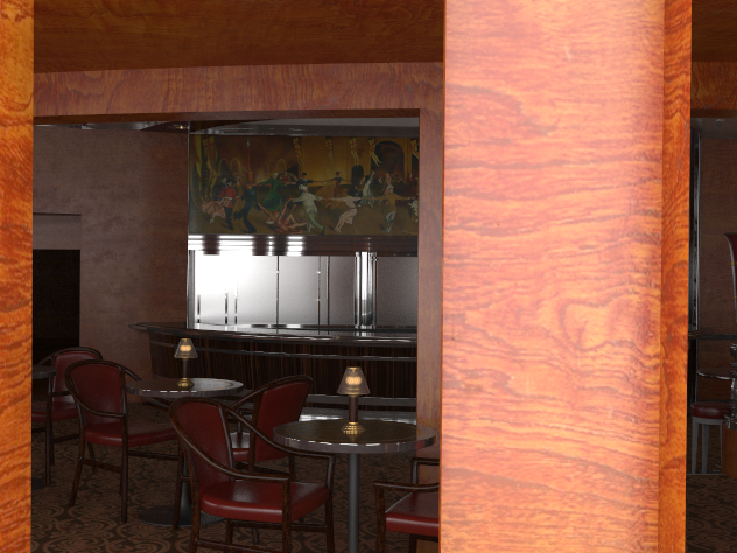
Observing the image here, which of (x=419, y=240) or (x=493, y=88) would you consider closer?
(x=493, y=88)

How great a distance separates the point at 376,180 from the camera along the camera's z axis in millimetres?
14010

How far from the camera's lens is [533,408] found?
6.66 feet

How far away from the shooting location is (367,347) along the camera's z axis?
36.7ft

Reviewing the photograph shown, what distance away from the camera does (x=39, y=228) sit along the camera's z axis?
13.6 m

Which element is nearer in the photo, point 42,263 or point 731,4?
point 731,4

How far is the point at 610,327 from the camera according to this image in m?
2.03

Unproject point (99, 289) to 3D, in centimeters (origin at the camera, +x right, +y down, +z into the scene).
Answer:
(-350, 17, 1326)

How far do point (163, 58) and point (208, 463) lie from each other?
1729 millimetres

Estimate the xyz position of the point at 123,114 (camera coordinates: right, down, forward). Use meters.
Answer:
(-1.12, -0.74, 4.65)

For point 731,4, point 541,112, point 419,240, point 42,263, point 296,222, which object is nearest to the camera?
point 541,112

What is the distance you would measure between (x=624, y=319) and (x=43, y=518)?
4.27 metres

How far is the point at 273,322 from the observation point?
46.1ft

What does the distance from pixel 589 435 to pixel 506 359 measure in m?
0.21

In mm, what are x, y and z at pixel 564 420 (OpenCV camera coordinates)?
(378, 278, 2030)

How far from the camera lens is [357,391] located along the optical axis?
4.02 metres

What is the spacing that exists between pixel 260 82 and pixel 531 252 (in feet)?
9.02

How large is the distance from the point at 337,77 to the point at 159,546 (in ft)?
7.85

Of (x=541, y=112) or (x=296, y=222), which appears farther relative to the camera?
(x=296, y=222)

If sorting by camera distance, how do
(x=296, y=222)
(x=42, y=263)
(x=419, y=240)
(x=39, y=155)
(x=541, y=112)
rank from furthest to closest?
(x=42, y=263) → (x=296, y=222) → (x=39, y=155) → (x=419, y=240) → (x=541, y=112)

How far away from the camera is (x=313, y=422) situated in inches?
168

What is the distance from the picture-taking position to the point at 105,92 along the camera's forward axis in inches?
182

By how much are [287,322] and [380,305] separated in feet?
4.28
